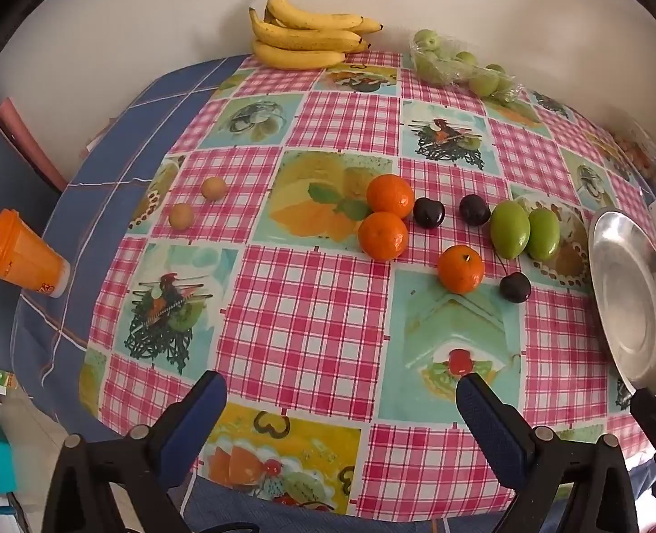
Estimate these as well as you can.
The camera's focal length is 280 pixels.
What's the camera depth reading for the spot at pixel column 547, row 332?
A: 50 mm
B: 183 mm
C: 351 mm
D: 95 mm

B

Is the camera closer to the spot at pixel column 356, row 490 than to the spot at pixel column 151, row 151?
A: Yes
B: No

A

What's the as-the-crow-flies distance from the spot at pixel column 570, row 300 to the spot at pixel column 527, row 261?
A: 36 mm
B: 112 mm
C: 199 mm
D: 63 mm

D

